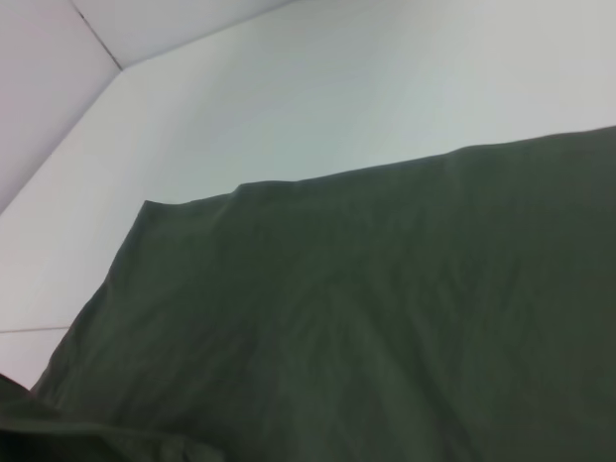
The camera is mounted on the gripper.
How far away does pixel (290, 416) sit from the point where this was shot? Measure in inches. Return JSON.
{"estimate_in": 14.4}
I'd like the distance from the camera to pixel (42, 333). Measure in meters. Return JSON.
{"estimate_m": 0.595}
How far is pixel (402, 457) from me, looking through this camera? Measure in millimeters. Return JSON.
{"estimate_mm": 313}
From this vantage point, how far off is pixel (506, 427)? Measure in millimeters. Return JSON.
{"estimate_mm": 298}
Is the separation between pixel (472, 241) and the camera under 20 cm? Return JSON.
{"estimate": false}
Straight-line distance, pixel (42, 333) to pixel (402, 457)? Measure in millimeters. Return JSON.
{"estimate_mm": 419}
